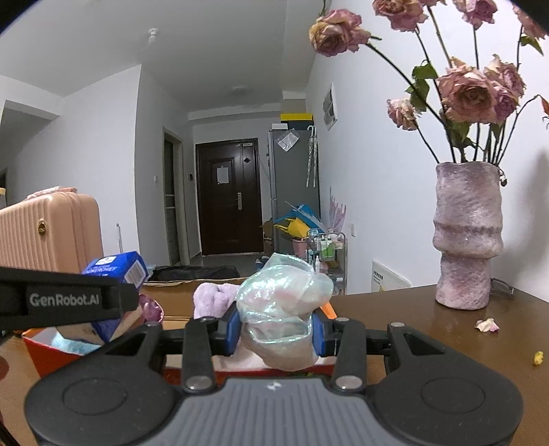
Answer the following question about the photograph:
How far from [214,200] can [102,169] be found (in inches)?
98.28

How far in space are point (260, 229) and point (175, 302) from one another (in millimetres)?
4431

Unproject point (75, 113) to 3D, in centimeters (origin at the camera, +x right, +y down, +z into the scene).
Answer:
(-254.3, -171.7, 215.2)

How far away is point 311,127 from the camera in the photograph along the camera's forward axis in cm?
275.8

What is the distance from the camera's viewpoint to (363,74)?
1.149m

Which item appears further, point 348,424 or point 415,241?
point 415,241

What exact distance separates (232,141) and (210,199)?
1160mm

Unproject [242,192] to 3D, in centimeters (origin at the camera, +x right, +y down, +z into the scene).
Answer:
(-61.2, -101.9, 466.2)

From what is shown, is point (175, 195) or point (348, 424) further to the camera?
point (175, 195)

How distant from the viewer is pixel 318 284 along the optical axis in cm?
12.8

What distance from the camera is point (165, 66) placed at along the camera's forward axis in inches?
91.60

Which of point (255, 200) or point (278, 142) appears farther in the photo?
point (255, 200)

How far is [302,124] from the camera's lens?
2.820 metres

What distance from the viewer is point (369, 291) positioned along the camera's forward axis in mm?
1450

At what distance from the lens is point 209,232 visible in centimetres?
477.2

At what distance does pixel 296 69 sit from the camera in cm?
259.7

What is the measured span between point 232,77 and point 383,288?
10.922ft
